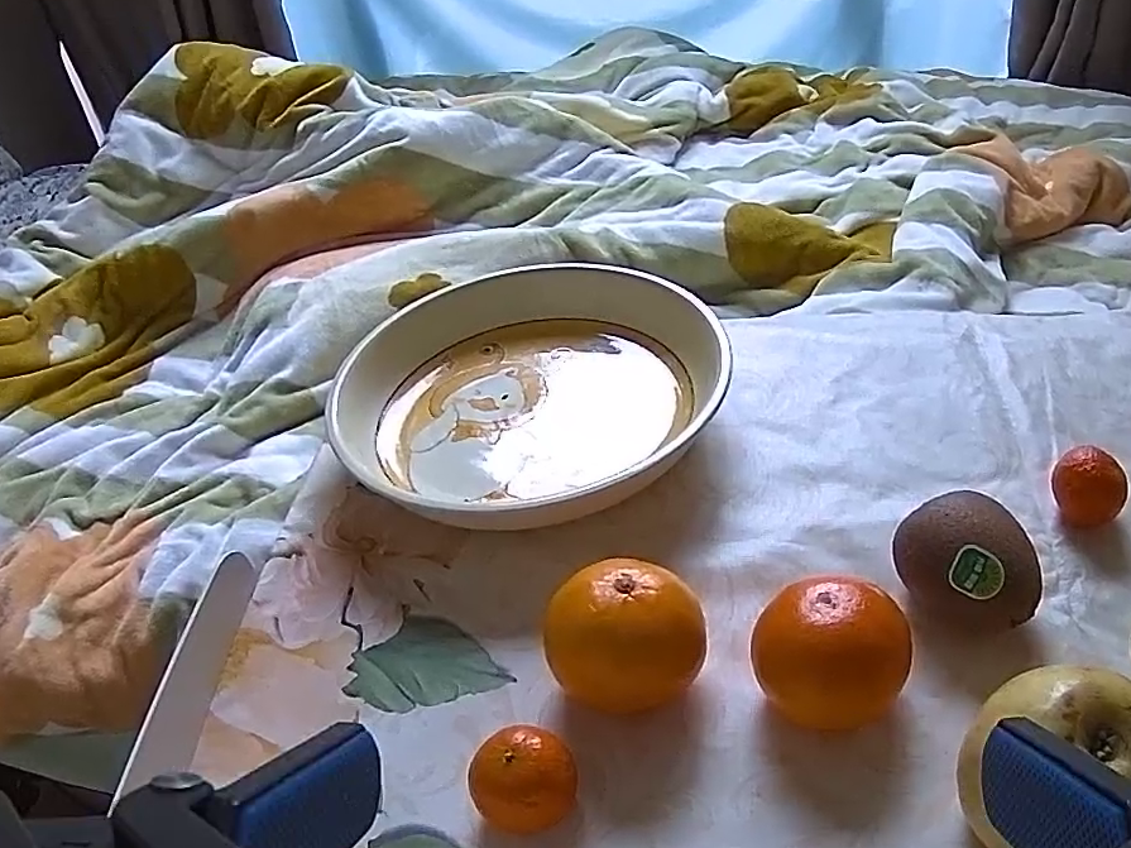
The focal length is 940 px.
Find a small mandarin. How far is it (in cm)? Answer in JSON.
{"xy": [523, 777], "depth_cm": 29.7}
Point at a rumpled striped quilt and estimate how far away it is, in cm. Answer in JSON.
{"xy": [177, 340], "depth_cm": 92.1}
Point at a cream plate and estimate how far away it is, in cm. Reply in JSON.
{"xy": [705, 381], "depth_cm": 45.2}
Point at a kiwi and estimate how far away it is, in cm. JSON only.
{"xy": [966, 556], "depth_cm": 34.1}
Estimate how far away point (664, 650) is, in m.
0.323
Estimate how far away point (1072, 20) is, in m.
1.295
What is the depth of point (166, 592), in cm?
65.4
